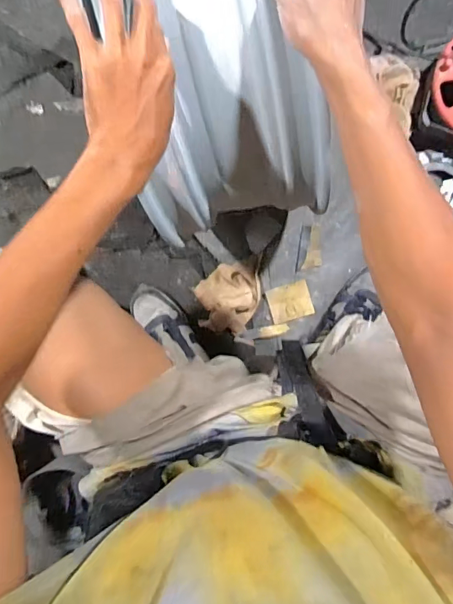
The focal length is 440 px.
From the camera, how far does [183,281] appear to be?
33.69 inches

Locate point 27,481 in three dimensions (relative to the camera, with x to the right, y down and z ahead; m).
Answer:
(-0.384, 0.346, 0.849)

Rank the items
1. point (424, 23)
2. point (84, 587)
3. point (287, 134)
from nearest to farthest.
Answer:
1. point (84, 587)
2. point (287, 134)
3. point (424, 23)

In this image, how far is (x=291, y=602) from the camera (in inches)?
9.07

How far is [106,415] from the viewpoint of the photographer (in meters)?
0.494

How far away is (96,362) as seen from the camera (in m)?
0.487

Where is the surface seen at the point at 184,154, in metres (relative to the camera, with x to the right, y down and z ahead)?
(-0.045, -0.161, 0.481)

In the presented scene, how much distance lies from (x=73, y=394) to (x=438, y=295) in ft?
1.223

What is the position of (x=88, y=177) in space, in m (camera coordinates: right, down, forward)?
(-0.113, -0.102, 0.360)

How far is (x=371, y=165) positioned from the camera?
0.362m

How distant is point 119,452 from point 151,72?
391mm

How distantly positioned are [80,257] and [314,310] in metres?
0.546

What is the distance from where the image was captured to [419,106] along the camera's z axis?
0.768 metres

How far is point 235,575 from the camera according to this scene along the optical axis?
246 mm

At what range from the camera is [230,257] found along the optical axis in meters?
0.834

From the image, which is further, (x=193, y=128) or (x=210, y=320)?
(x=210, y=320)

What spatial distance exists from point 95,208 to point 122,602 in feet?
0.910

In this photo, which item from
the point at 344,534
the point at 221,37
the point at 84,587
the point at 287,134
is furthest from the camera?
the point at 287,134

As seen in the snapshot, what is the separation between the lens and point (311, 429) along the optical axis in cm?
48.1

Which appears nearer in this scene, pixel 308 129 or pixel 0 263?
pixel 0 263

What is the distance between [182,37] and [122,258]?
500 mm

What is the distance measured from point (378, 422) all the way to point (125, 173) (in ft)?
1.238
